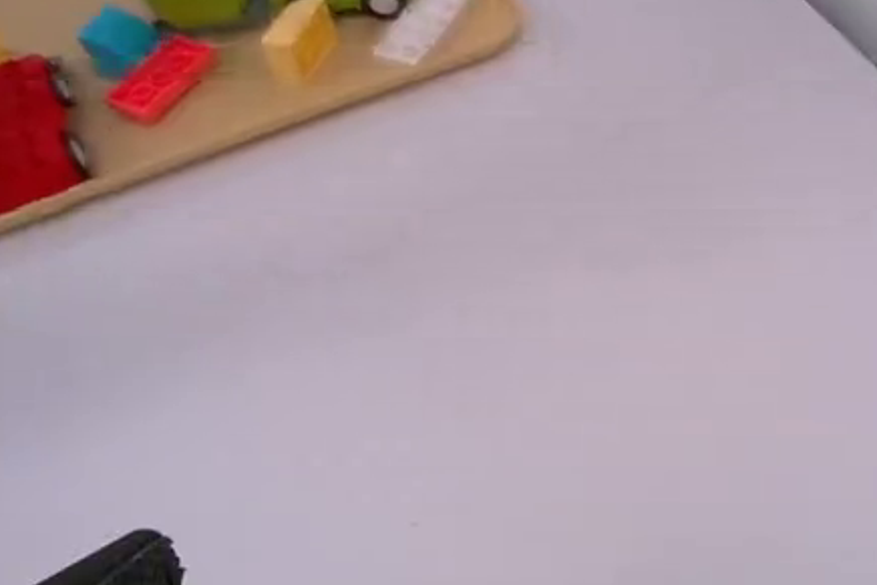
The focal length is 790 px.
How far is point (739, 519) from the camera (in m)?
0.327
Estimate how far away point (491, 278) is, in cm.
40.0
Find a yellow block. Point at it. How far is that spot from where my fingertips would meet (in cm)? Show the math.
Where the fingertips would meet: pixel (559, 571), depth ≈ 9.5 cm
Yellow block: pixel (298, 41), depth ≈ 46.7 cm
Forward = object depth - fingertip depth = 46.7 - 9.5 = 37.2 cm
Right of the fingertips ≈ -15.2 cm
Down from the fingertips ≈ -17.8 cm
Distance = sqrt(forward^2 + right^2 + down^2) = sqrt(37.2^2 + (-15.2)^2 + (-17.8)^2) = 44.0 cm
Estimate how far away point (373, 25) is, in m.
0.513
